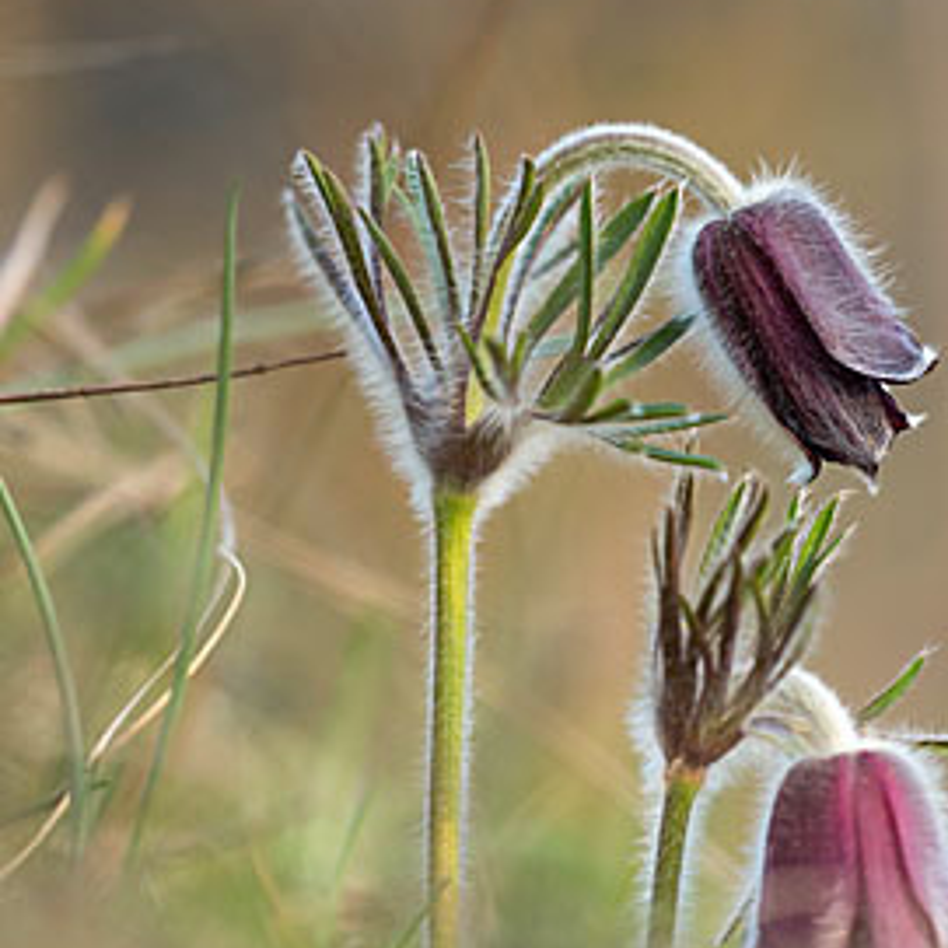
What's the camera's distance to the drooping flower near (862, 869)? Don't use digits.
Two hundred ninety-eight millimetres
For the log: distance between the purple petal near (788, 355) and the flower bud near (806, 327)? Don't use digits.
Three millimetres
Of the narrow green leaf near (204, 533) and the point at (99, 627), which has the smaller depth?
The narrow green leaf near (204, 533)
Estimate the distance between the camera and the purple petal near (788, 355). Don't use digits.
Two hundred ninety-seven millimetres
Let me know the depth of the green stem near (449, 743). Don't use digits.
Three hundred three millimetres
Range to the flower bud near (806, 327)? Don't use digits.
Two hundred ninety-seven millimetres
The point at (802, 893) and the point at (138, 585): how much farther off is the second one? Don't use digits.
Eighty-nine millimetres
